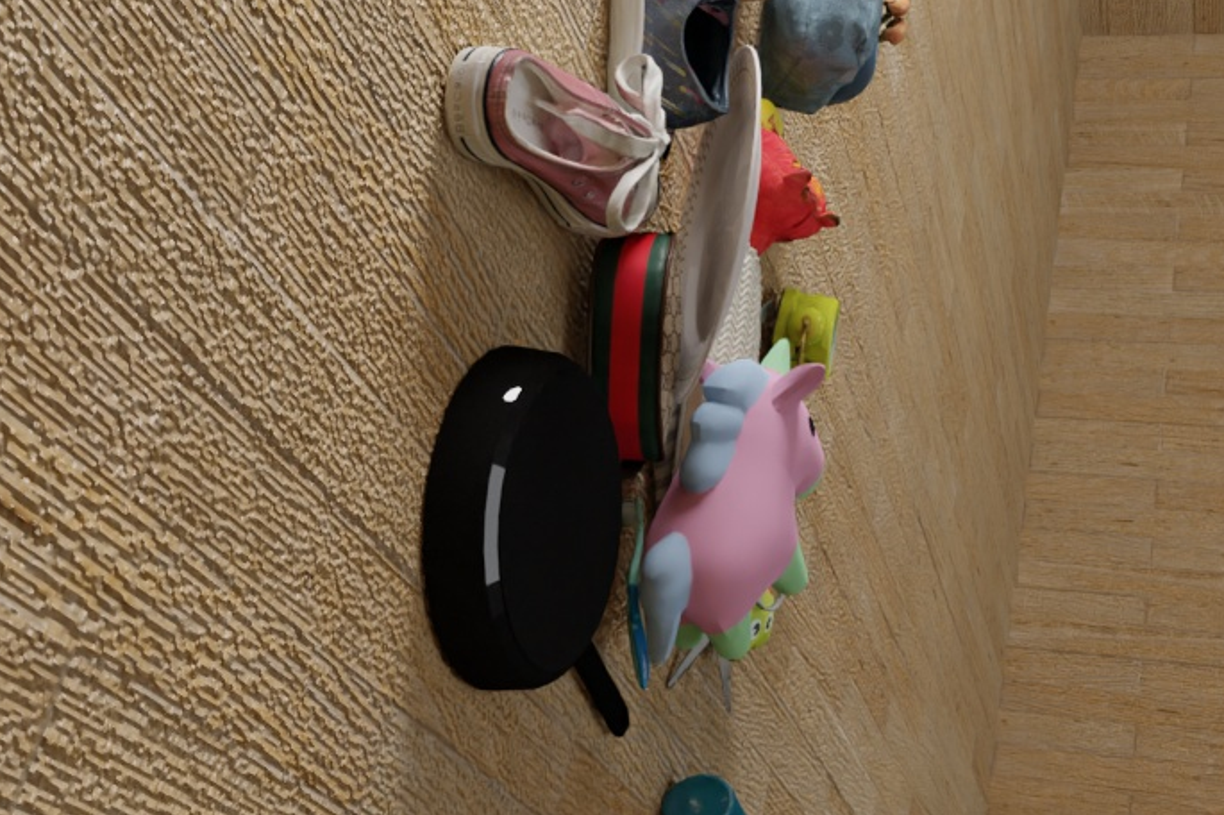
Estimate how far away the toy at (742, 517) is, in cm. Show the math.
Edges: (730, 361), (683, 672)
Physical size parallel to the image plane ≈ 21.6 cm
Size in the image = √((730 - 683)² + (672 - 361)²) = 315 px
Focal length ≈ 1640 px
Distance from the camera = focal length × physical size / size in the image = 1640 × 21.6 / 315 = 112.5 cm
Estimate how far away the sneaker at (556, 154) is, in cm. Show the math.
Edges: (449, 135), (671, 137)
Physical size parallel to the image plane ≈ 13.0 cm
Size in the image = √((671 - 449)² + (137 - 135)²) = 222 px
Distance from the camera = focal length × physical size / size in the image = 1640 × 13.0 / 222 = 96.0 cm
